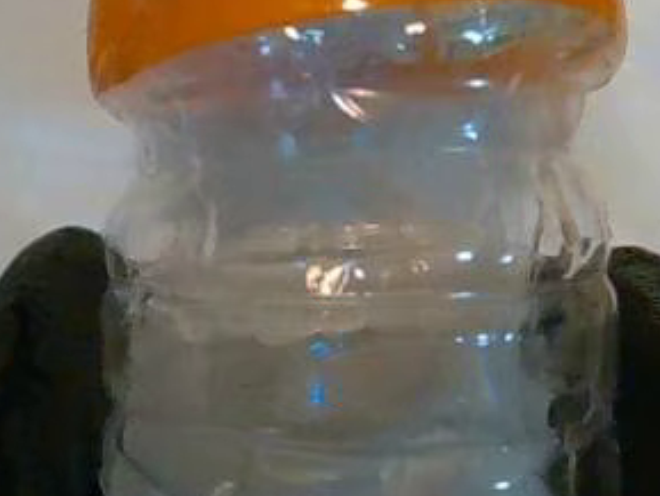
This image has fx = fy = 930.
> Roughly how far is the surface at (113, 481) from the surface at (17, 387) in the actual scene?
0.019 m.
> I want to know how far the surface at (494, 346) is from the camera.
0.078 m.
> how far away is the surface at (599, 403) from the surface at (110, 259)
0.046 m.
> Would you say the surface at (599, 403) lies more than 0.14 m from where the camera is?
No.
> How far from the camera would you say the surface at (113, 481) is?
0.086 m.
